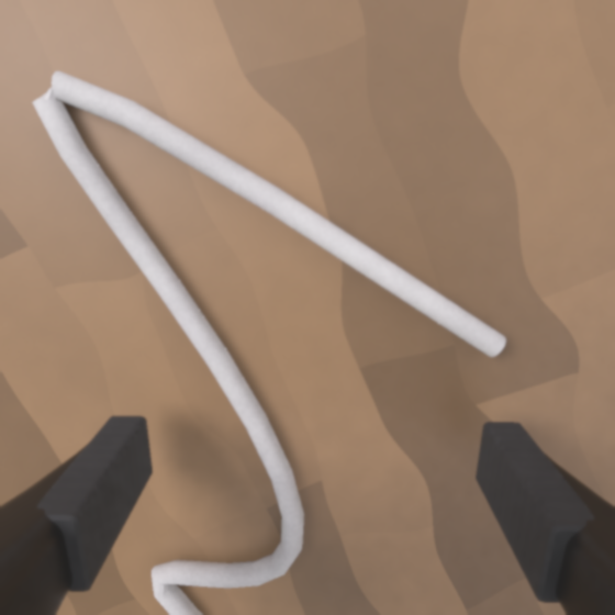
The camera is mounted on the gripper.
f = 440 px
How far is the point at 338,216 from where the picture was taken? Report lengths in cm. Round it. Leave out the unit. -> 9
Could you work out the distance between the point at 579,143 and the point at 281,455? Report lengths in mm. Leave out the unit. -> 88
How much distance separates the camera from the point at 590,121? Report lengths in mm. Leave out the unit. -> 84
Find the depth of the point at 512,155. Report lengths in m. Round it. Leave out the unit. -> 0.09
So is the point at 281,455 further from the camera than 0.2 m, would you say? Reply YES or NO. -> NO.
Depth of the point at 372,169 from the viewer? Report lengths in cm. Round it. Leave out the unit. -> 9
